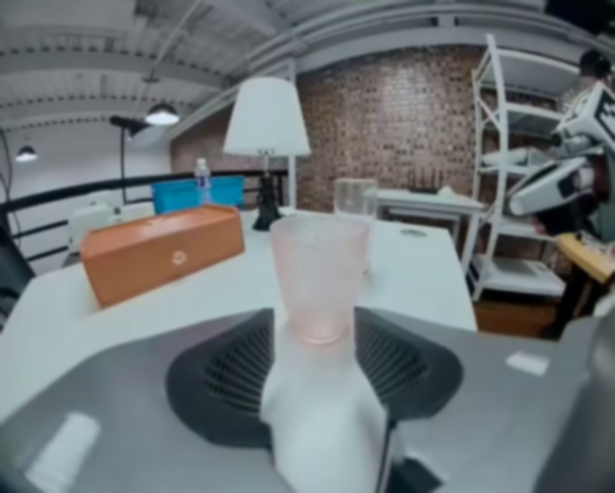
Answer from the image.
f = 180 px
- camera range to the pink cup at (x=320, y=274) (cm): 12.4
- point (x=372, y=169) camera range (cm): 186.1
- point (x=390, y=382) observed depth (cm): 8.4
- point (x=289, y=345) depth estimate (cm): 15.7
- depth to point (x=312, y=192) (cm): 238.7
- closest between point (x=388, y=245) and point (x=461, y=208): point (x=388, y=245)
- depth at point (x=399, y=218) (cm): 183.3
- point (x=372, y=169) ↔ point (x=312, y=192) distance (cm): 85.3
